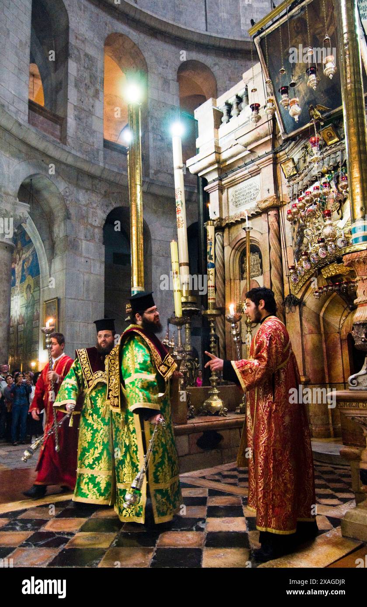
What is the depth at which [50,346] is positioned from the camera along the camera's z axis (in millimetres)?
4062

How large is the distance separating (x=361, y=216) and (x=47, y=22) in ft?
41.6

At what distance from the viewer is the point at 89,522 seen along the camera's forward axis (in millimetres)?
3506

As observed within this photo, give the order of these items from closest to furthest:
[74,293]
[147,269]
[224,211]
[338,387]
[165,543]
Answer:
[165,543], [338,387], [224,211], [74,293], [147,269]

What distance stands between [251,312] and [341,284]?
3844 millimetres

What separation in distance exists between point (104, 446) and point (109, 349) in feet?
2.98

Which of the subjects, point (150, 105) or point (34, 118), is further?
point (150, 105)

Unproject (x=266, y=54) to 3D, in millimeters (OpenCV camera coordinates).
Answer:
(1434, -4294, 7586)

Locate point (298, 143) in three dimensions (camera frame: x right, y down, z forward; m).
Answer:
(1.96, -2.72, 7.50)

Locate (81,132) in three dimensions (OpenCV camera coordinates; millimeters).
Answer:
(-2729, -4576, 11781)

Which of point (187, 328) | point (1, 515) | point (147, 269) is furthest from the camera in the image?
point (147, 269)

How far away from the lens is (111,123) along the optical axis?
18625mm

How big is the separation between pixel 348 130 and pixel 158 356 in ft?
7.85

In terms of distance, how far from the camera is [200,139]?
9.49 m

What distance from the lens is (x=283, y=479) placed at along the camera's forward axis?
2756 mm

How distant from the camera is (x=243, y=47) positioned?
15.3m

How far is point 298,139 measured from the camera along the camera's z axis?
7.48 m

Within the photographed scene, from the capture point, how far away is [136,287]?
4426 mm

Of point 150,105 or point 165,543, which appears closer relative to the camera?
point 165,543

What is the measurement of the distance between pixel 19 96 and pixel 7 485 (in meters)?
8.84

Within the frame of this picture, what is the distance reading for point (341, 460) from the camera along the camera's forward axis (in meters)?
5.62

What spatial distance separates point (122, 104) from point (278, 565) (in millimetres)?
18637

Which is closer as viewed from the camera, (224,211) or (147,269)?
(224,211)
